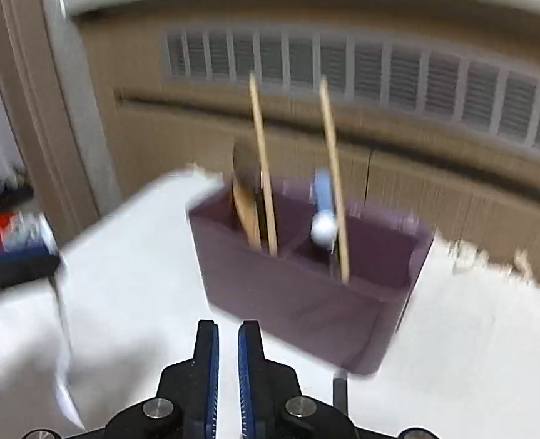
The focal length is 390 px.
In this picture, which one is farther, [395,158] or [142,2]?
[142,2]

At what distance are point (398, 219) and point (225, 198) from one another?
15.3cm

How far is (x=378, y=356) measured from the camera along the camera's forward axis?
282 millimetres

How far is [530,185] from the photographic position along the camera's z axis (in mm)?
317

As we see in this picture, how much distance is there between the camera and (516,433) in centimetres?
23.6

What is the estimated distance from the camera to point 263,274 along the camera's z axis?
0.961 feet

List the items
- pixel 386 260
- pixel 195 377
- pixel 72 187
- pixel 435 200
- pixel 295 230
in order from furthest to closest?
pixel 72 187, pixel 435 200, pixel 295 230, pixel 386 260, pixel 195 377

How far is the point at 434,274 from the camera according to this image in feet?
1.256

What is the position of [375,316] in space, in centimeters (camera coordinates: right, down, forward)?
(7.4, 6.6, 25.4)

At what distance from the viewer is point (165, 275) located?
0.408 metres

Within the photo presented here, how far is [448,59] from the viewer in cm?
30.4

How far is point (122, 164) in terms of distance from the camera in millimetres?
696

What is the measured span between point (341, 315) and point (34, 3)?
613 mm

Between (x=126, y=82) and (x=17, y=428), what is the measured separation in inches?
20.41

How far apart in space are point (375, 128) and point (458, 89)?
4.06 inches

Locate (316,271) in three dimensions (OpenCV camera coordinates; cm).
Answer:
(3.2, 3.5, 25.9)

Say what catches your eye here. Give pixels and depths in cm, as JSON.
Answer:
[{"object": "box", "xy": [310, 287], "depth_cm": 27.2}]

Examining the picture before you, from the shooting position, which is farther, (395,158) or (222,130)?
(222,130)
